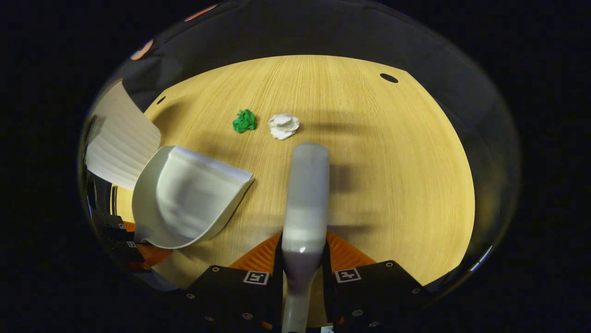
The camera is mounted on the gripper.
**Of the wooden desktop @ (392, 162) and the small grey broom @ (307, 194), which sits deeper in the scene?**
wooden desktop

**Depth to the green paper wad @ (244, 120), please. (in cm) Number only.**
21.6

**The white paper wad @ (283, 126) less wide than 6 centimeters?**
Yes

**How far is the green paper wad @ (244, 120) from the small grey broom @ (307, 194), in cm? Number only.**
17.4

